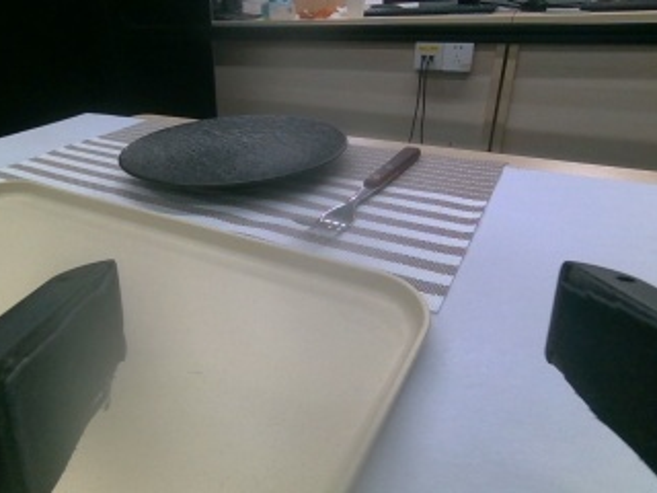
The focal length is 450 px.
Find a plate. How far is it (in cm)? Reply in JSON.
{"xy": [228, 150], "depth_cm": 44.2}
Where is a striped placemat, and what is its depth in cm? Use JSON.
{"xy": [407, 239], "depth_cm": 28.7}
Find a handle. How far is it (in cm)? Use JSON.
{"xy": [407, 157], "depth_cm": 39.8}
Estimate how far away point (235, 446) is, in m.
0.16
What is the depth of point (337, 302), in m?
0.23
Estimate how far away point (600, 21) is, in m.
1.17
